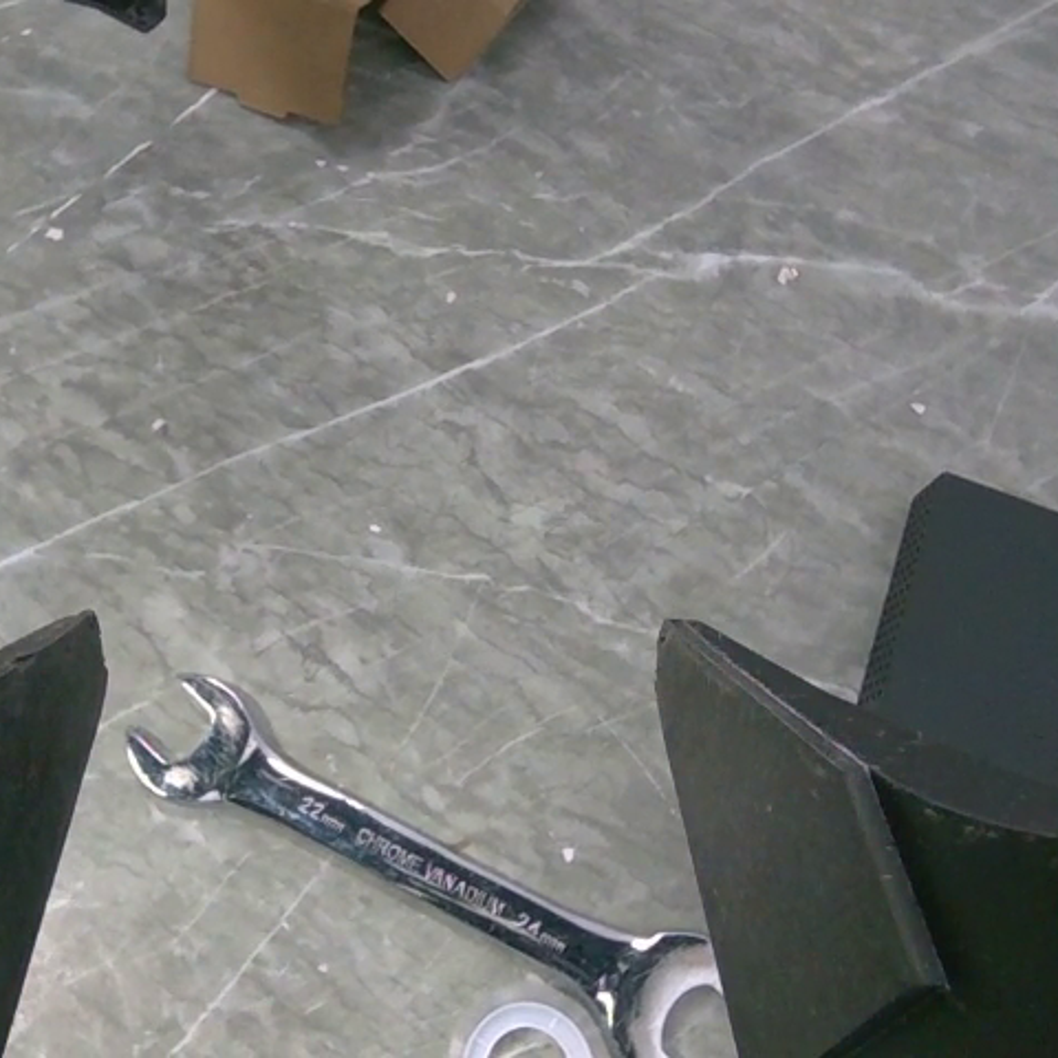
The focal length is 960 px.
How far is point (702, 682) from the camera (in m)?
0.125
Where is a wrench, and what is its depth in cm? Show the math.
Location: (629, 970)
Edges: (195, 748), (675, 1004)
Apparent size = √((675 − 195)² + (1004 − 748)²) = 544 px
Actual size ≈ 17.4 cm
Depth = focal length × actual size ÷ apparent size = 960 × 17.4 ÷ 544 = 30.7 cm
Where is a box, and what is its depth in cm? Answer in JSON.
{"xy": [272, 45], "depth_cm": 42.4}
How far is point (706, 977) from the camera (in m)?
0.298
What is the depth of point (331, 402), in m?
0.384
